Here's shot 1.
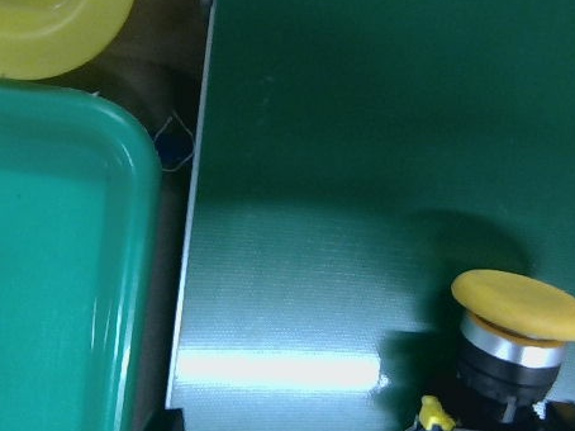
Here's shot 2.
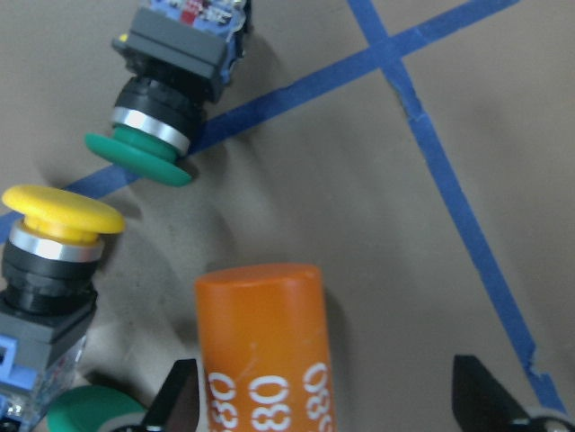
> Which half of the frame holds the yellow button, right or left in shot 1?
right
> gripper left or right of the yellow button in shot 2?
right
